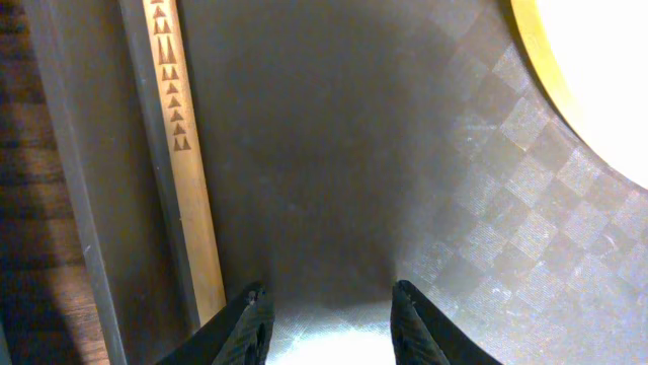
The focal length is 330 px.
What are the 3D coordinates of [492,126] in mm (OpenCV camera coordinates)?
(49, -17, 97)

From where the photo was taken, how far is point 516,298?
0.341 ft

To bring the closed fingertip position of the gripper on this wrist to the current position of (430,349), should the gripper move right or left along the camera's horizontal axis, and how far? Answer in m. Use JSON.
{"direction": "right", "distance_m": 0.021}

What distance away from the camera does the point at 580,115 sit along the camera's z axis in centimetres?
9.4

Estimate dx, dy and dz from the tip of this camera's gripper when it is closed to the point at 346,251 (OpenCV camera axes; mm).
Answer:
(7, -14, 1)

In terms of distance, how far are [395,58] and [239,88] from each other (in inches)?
1.74

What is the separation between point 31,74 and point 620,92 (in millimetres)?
164

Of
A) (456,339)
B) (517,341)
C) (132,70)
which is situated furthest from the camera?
(517,341)

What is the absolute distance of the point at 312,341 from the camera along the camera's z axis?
98 millimetres

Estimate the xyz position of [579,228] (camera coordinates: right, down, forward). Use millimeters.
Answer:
(81, 15, 104)

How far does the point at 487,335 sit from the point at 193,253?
0.093 metres

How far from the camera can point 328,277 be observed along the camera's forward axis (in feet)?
0.317

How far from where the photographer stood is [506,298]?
0.104 meters

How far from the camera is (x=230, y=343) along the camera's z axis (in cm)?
6.2

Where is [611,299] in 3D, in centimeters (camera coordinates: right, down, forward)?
(9.4, 3.8, 10.8)

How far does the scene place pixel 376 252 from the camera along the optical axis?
0.098 m

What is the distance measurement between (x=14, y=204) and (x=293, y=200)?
7.4cm

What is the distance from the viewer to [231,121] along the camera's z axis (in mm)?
89

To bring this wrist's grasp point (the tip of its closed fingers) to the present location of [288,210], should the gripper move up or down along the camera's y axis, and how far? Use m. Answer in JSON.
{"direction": "up", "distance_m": 0.026}

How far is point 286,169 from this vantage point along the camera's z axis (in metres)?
0.092

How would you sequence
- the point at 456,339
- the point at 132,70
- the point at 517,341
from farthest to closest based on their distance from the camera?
1. the point at 517,341
2. the point at 132,70
3. the point at 456,339

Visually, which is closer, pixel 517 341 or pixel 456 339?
pixel 456 339

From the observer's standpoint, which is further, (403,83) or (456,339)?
(403,83)

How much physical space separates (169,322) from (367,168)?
0.225 ft

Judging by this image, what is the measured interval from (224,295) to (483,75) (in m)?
0.098

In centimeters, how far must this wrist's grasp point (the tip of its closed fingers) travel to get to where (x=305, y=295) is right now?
0.5
